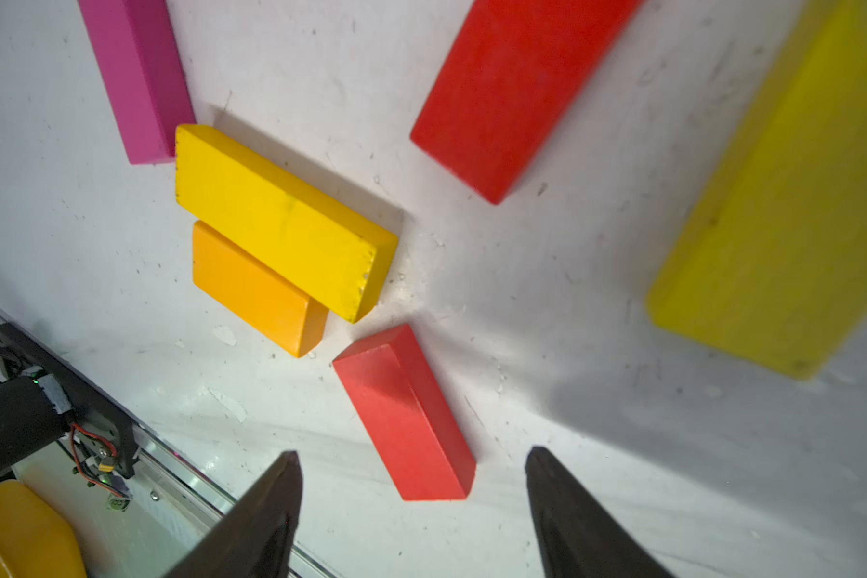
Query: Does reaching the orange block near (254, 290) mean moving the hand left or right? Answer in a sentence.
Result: In the photo, the orange block near (254, 290) is found to the left of the gripper.
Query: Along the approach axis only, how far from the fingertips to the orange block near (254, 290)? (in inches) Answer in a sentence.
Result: Moving straight along its axis, the tool tip reaches the level of the orange block near (254, 290) after 1.9 inches.
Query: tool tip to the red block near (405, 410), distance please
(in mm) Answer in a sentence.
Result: From the end effector fingertips to the red block near (405, 410) it is 22 millimetres.
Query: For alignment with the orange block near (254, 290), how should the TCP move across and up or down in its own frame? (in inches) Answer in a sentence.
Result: To center the orange block near (254, 290) on the tool axis, the gripper moves 2.5 inches to the left and 1.1 inches up.
